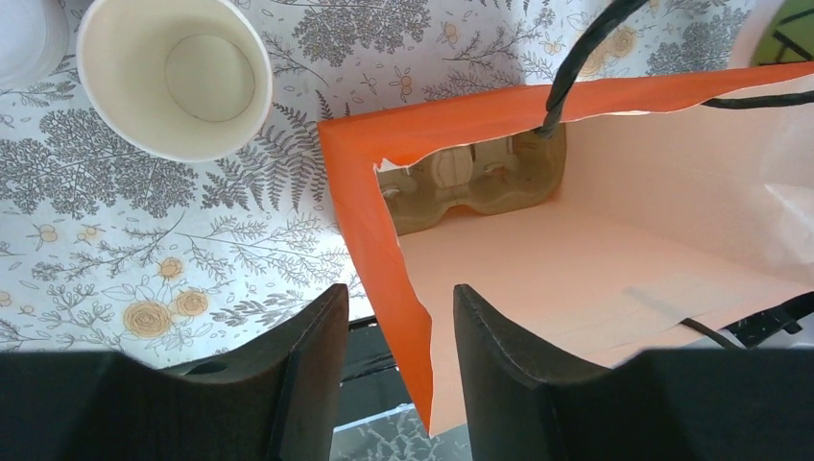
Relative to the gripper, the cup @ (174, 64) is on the left.
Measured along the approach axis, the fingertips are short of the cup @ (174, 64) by 19.9cm.
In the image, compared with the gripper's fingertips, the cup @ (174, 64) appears higher.
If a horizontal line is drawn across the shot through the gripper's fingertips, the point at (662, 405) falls below it.
